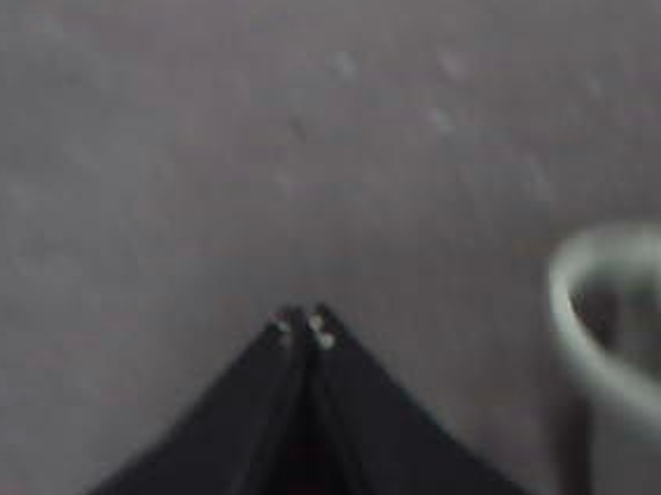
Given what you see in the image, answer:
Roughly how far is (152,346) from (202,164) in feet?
0.442

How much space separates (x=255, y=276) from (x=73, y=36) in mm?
271

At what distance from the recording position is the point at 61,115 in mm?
557

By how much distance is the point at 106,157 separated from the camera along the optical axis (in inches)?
20.54

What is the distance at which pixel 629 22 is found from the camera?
2.227ft

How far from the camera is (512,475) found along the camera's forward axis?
367 mm

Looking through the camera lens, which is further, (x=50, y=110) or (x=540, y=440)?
(x=50, y=110)

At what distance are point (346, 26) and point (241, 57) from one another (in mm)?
82

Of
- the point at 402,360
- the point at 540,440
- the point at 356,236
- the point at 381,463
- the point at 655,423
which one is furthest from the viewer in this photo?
the point at 356,236

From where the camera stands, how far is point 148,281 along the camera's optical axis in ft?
1.455

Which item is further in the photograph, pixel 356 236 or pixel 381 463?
pixel 356 236

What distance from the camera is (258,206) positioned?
1.608 ft

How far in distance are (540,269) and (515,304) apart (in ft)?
0.092

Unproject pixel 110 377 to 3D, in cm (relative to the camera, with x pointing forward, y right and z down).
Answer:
(39.7, -8.1, 4.7)

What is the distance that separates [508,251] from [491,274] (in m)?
0.020

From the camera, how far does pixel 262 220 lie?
481 millimetres

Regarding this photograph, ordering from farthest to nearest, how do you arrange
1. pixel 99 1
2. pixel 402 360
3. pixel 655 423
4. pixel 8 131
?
pixel 99 1, pixel 8 131, pixel 402 360, pixel 655 423

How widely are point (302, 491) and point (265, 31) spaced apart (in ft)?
1.830

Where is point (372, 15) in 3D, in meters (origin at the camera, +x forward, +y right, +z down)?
(0.680, 0.028, -0.151)

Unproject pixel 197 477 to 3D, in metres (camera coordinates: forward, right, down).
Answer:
(0.091, -0.011, 0.019)

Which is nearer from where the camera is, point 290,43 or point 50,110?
point 50,110

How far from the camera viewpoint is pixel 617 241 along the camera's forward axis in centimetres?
26.6

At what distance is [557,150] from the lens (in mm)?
540
